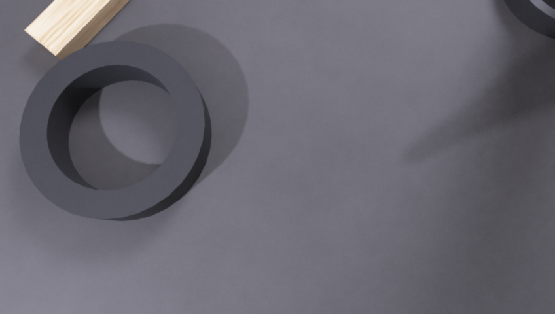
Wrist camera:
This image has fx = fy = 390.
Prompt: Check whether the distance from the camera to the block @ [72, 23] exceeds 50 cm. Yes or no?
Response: no

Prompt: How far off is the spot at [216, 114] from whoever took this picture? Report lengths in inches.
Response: Estimated at 10.0 in.

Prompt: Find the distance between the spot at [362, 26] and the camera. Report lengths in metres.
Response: That's 0.266 m.

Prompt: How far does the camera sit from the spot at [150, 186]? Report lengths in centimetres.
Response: The spot at [150, 186] sits about 22.1 cm away.

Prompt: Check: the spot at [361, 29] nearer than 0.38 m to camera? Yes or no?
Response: yes

